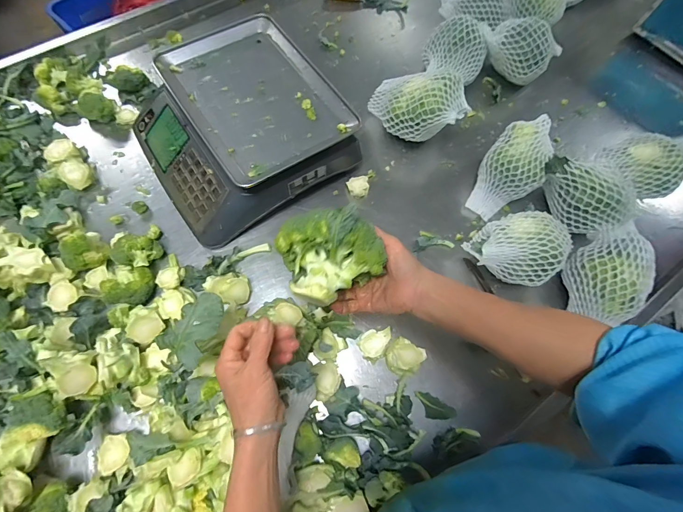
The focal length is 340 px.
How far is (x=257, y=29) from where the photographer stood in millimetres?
626

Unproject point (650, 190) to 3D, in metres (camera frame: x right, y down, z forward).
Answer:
(0.552, -0.117, 0.609)

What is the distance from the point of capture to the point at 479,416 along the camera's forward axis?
51.6 centimetres

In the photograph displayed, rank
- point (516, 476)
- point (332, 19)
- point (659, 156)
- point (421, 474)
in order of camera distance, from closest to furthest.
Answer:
point (516, 476)
point (421, 474)
point (659, 156)
point (332, 19)

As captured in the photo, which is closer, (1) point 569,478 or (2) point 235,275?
(1) point 569,478

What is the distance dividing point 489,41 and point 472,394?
0.665 metres

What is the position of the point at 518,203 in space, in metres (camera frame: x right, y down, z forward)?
(0.338, -0.100, 0.647)

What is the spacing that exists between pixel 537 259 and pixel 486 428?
264 millimetres

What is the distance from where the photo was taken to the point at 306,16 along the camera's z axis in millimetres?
781

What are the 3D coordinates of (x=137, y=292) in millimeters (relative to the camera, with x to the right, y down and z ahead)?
(-315, 56, 512)

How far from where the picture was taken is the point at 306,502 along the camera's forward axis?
1.418ft

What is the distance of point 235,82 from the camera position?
1.931 ft

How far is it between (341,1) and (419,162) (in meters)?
0.478

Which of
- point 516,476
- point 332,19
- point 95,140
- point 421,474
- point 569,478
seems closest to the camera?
point 569,478

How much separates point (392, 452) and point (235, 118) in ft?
1.890

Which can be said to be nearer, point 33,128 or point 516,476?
point 516,476

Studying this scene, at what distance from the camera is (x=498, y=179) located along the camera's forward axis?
1.966ft

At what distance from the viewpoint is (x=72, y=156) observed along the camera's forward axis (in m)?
0.588

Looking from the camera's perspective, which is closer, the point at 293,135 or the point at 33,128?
the point at 293,135

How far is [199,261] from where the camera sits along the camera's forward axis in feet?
1.898

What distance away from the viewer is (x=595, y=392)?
29.5 centimetres

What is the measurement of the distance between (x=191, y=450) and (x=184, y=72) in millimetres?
600

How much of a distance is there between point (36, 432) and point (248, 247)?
37.4 cm
